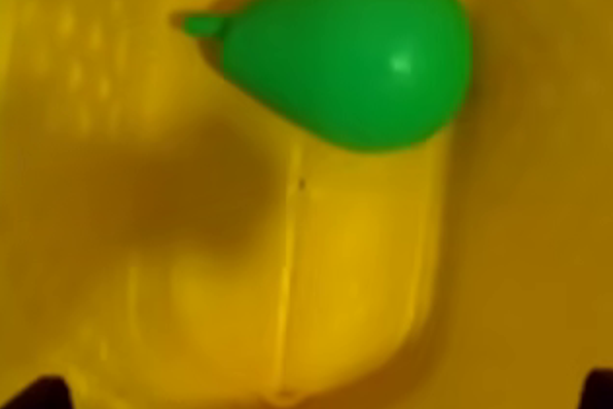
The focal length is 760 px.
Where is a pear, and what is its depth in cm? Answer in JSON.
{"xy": [355, 47], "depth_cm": 21.6}
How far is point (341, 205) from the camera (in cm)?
28.6
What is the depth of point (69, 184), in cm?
21.6
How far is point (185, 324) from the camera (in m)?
0.28
